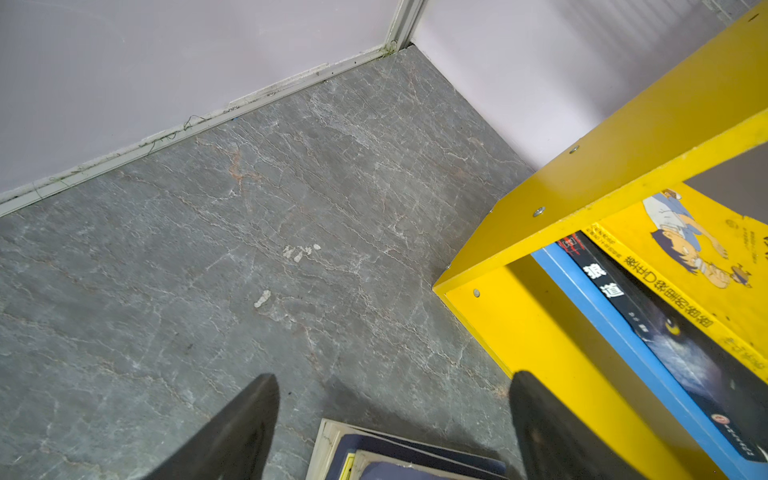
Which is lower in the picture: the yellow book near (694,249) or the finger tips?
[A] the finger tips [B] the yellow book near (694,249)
A
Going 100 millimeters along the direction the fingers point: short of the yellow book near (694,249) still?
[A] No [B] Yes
B
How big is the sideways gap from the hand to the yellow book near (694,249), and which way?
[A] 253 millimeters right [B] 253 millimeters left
A
